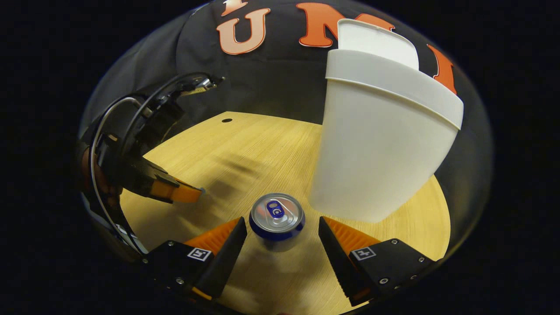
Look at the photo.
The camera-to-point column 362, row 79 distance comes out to 90 mm.
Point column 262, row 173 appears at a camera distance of 326 mm.
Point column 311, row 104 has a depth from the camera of 516 mm.
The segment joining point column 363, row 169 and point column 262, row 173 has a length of 229 mm.
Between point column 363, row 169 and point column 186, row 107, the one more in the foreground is point column 363, row 169.
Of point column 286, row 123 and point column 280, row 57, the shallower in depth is point column 280, row 57.
